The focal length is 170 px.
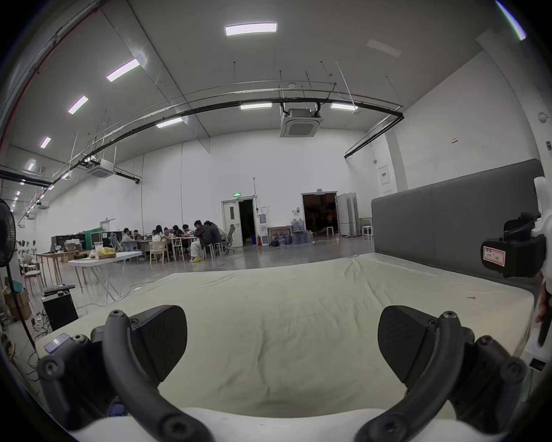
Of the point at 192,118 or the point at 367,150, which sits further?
the point at 367,150

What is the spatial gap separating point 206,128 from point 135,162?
4.727 m

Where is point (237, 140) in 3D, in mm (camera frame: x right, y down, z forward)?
(-1804, -3730, 7269)

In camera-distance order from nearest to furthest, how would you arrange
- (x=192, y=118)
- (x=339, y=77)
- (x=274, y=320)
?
(x=274, y=320) → (x=339, y=77) → (x=192, y=118)

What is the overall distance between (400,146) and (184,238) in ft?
32.269

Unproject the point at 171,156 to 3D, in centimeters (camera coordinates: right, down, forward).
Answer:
(-518.2, -317.3, 708.0)

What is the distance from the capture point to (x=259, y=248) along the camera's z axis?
21.139 ft

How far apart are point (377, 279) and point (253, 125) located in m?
7.774

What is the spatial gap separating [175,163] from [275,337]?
880.5 cm

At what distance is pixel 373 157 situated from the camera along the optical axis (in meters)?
7.640

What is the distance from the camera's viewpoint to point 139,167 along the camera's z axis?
6.945 metres

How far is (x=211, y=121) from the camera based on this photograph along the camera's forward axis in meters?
6.046

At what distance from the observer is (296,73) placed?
12.811 ft

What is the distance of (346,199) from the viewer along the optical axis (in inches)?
256.83

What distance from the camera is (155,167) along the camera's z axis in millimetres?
7015

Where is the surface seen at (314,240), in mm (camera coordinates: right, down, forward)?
(1577, 824, 6896)

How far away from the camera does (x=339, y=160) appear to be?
753.7 cm

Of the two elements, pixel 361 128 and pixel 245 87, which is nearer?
pixel 245 87

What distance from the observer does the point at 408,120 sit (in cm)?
520.8

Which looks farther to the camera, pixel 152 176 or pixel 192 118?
pixel 152 176

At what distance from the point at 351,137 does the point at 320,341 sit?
932.4 cm

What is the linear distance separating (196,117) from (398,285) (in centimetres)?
752.0

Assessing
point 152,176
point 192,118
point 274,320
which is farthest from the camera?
point 152,176
